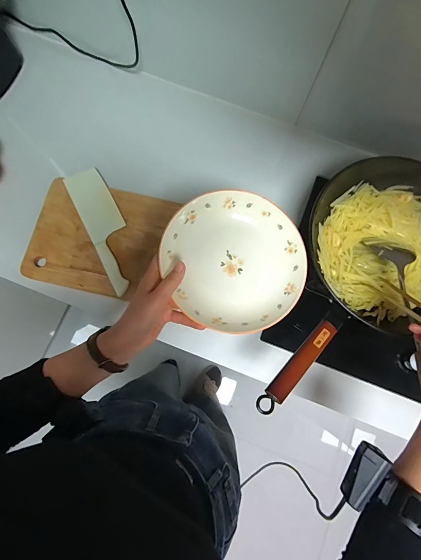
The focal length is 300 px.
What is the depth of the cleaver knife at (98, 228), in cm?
67.6
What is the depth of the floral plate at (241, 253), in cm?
43.2
